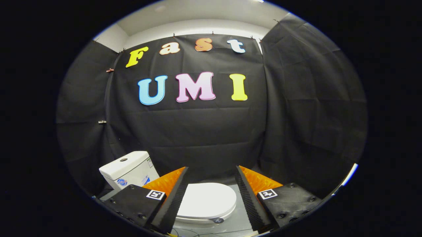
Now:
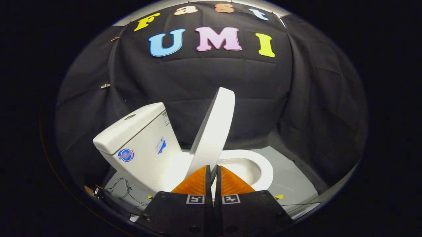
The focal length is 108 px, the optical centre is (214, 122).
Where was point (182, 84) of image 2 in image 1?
[165, 132]
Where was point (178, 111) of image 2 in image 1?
[163, 155]
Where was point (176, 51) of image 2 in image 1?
[160, 101]
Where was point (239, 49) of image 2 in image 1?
[213, 98]
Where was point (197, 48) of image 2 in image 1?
[177, 99]
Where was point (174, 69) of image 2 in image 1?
[158, 118]
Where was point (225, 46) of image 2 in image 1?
[201, 95]
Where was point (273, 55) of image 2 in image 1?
[245, 98]
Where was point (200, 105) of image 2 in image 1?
[181, 150]
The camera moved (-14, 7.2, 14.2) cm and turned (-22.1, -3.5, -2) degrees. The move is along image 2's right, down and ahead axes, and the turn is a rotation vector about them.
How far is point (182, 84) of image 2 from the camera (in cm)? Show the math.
Same point in image 1: (165, 132)
Lens distortion: too large to triangulate
Depth ≈ 75.6 cm
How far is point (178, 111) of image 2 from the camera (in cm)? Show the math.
Same point in image 1: (163, 155)
Lens distortion: too large to triangulate
Depth ≈ 87.0 cm
